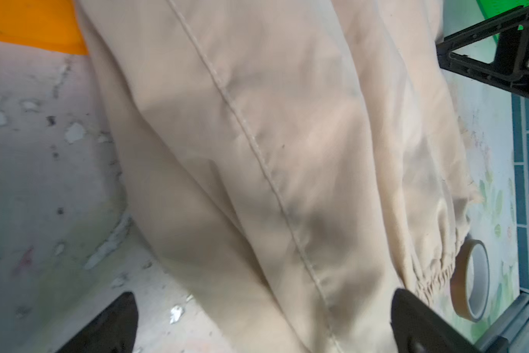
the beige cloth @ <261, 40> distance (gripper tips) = 9.4 cm
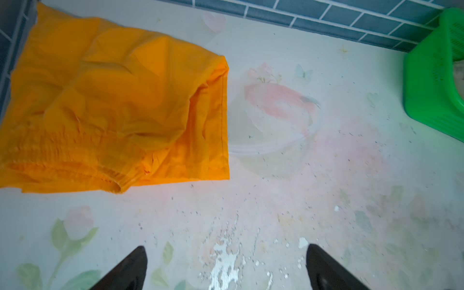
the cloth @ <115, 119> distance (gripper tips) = 24.5 cm
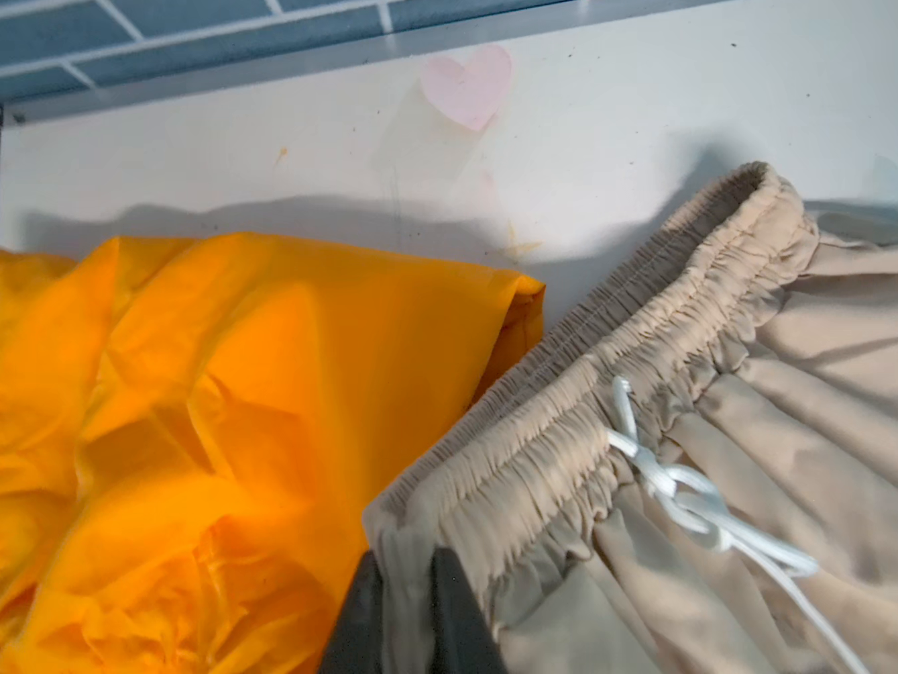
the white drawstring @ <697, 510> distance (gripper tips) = 13.0 cm
